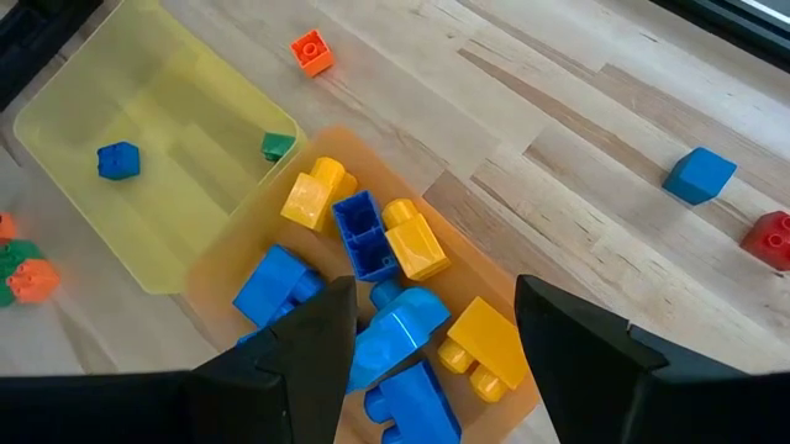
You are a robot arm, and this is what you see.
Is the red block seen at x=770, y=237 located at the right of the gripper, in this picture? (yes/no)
Yes.

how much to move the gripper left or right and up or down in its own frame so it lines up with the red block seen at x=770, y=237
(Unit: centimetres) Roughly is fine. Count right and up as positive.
(26, -6)

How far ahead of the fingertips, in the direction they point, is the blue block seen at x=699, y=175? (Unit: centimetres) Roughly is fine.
20

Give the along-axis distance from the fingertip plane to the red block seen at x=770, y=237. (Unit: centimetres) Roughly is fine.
17

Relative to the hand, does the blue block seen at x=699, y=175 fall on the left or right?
right

